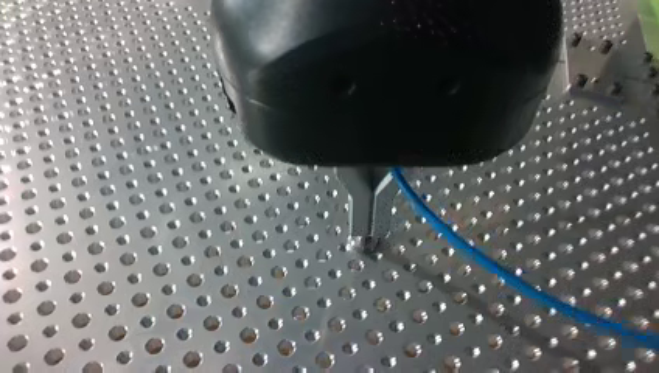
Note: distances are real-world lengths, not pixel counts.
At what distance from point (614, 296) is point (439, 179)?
0.126m

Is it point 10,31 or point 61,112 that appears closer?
point 61,112

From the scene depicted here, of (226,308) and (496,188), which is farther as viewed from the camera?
(496,188)

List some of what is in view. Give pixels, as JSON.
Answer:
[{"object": "blue cable", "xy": [498, 269]}]

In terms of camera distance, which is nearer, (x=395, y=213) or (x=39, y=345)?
(x=39, y=345)

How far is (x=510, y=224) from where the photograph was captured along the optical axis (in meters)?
0.306

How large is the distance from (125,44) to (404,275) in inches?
12.24

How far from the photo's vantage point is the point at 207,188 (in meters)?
0.303

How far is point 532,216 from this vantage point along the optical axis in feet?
1.038

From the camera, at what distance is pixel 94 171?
0.303m

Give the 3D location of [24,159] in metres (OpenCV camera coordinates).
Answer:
(-0.200, -0.027, 0.304)

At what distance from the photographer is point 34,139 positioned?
1.042 feet

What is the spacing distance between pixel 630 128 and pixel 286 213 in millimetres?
298

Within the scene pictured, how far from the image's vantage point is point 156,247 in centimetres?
27.0

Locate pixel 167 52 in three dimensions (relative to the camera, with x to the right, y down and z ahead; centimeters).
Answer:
(-14.2, -12.6, 40.1)

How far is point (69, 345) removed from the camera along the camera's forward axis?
226mm

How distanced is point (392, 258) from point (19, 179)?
9.22 inches

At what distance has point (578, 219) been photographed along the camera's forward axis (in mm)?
318
